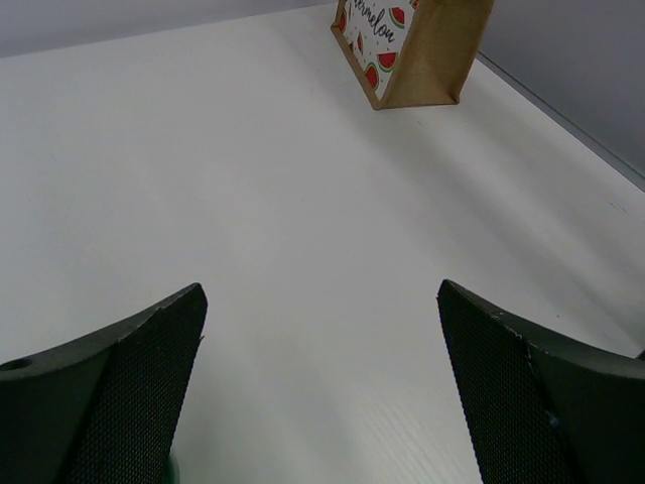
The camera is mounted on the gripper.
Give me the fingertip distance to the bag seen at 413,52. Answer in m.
About 0.440 m.

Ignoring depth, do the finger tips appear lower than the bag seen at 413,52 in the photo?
Yes.

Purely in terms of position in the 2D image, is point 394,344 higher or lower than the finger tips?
Lower.

